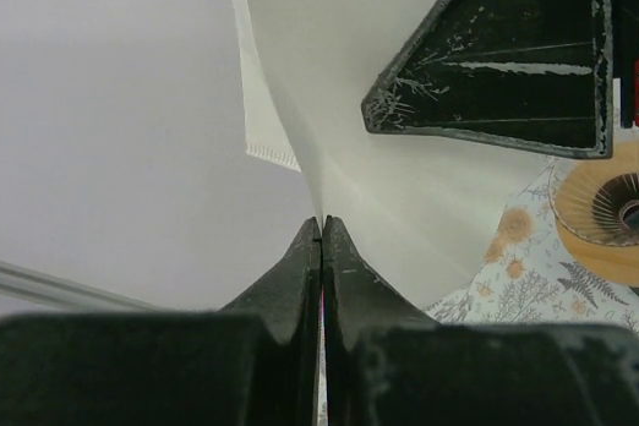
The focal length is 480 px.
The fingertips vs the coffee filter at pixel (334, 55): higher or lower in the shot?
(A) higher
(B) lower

B

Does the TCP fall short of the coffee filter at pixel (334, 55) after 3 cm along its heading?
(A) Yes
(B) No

A

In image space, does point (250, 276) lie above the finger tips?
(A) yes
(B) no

B

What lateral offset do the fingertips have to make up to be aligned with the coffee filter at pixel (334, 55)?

Right 0.4 cm

